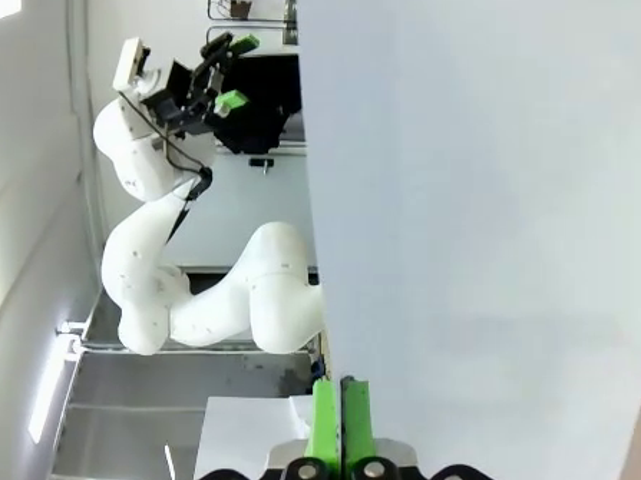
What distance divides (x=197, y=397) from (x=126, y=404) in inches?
22.90

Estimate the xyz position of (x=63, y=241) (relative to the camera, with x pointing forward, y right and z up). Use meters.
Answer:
(3.950, -2.134, 0.000)

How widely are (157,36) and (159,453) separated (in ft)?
11.045

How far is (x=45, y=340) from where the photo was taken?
3.495 meters

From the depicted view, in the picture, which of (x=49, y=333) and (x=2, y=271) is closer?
(x=2, y=271)

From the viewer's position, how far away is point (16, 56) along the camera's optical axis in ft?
9.420

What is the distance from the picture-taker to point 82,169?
14.392 ft

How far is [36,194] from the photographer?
3404 millimetres

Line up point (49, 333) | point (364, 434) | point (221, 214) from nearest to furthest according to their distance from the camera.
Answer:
point (364, 434) < point (49, 333) < point (221, 214)

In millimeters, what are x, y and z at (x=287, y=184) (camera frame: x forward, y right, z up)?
(4887, -313, 530)

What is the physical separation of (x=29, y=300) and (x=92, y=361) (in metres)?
1.030

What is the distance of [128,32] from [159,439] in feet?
10.976

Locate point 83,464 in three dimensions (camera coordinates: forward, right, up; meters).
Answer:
(3.210, -1.715, -1.597)

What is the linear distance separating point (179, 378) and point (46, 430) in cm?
123.3

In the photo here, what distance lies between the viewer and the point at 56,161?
3751 mm

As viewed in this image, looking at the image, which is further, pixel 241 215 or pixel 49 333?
pixel 241 215

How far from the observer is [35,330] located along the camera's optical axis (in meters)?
3.309

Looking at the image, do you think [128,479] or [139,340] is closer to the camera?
[139,340]

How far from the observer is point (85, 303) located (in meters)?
4.415

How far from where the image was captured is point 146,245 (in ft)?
3.152

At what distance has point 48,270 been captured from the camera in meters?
3.610

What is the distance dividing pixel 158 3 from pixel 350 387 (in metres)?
4.517

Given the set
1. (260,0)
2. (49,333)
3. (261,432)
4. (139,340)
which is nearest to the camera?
(139,340)
